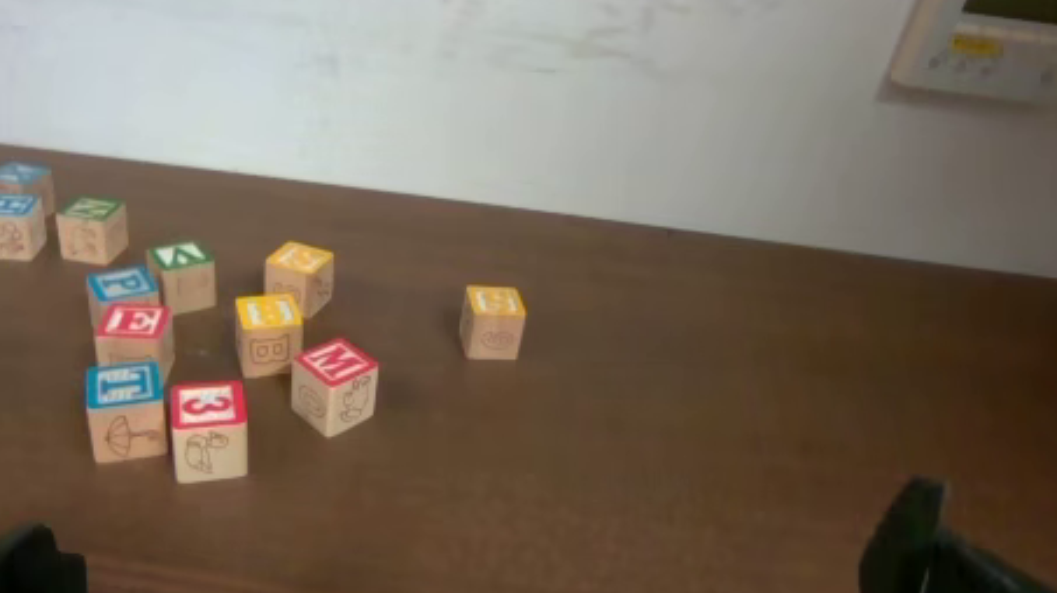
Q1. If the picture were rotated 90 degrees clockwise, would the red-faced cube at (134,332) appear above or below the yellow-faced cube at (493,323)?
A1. above

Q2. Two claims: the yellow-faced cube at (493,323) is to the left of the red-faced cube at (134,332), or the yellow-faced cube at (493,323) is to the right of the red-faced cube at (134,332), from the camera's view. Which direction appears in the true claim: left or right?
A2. right

